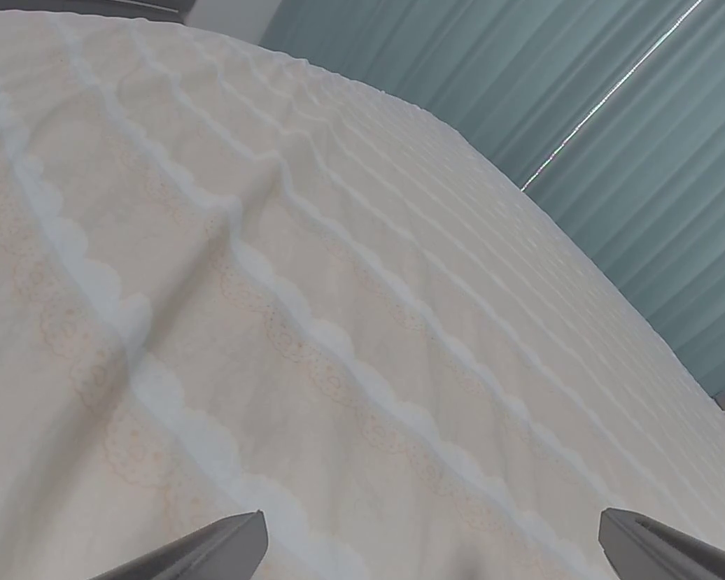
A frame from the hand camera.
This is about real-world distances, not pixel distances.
Between the spot at pixel (x=276, y=238) and the spot at pixel (x=686, y=224), how far is it? 162.9 cm.
Between the spot at pixel (x=388, y=308) and the spot at pixel (x=110, y=327), how far is it? 14.4 cm.
Between the spot at pixel (x=702, y=140) and the spot at pixel (x=372, y=366), how far is it? 167.1 cm.
Depth check: is the spot at pixel (x=110, y=327) in front of the spot at pixel (x=702, y=140) from the camera's point of view? (yes/no) Yes.
